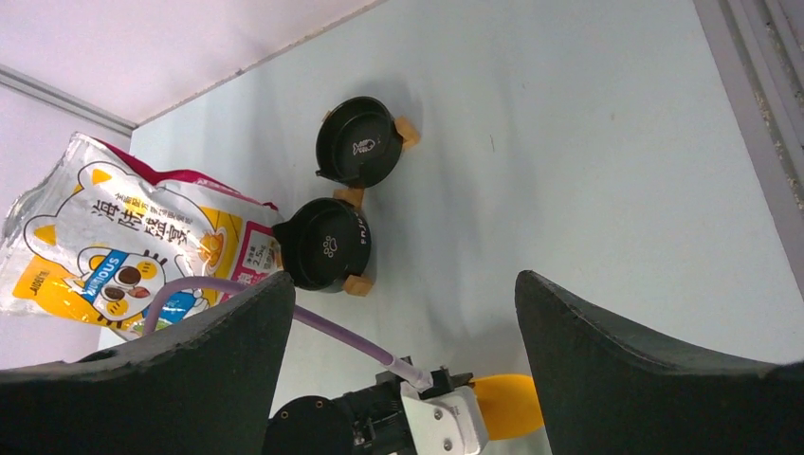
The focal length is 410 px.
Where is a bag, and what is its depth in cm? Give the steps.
Location: (118, 227)
Edge pixels: (122, 331), (155, 171)
Span in the image = √((155 - 122)² + (331 - 171)²) = 163 px
True span ≈ 20.6 cm
Distance = focal length × true span / span in the image = 410 × 20.6 / 163 = 51.8 cm
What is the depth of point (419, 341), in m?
0.504
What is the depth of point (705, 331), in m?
0.374
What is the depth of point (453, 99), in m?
0.568
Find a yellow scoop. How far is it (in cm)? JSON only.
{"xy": [503, 391], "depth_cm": 40.6}
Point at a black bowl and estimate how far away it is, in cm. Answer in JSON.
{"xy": [358, 144], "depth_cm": 59.7}
